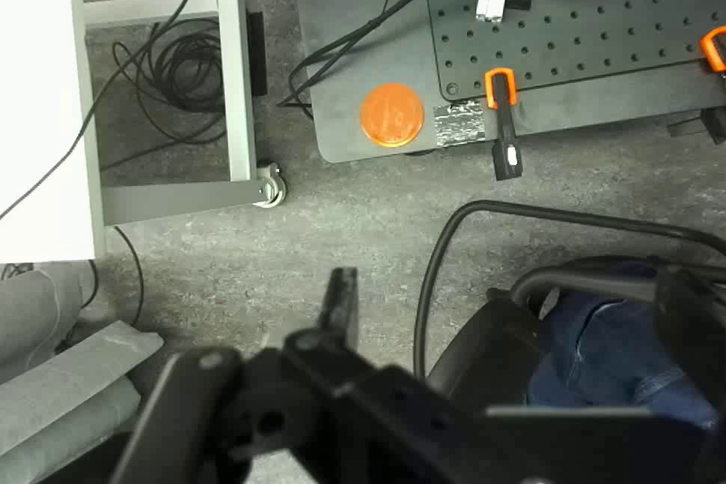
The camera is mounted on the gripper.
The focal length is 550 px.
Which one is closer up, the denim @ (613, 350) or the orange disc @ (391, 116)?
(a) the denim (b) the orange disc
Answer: (b) the orange disc
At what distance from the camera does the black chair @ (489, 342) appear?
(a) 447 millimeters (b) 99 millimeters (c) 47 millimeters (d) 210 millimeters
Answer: (a) 447 millimeters
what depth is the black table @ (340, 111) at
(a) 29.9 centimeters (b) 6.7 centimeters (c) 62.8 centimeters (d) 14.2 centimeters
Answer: (c) 62.8 centimeters
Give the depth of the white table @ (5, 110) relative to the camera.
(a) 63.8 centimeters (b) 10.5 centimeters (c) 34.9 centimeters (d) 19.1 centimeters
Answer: (a) 63.8 centimeters
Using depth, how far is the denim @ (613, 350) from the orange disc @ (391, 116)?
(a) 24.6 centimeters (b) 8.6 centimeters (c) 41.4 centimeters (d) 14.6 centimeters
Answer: (c) 41.4 centimeters
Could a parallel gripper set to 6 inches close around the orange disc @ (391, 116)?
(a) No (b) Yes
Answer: (b) Yes
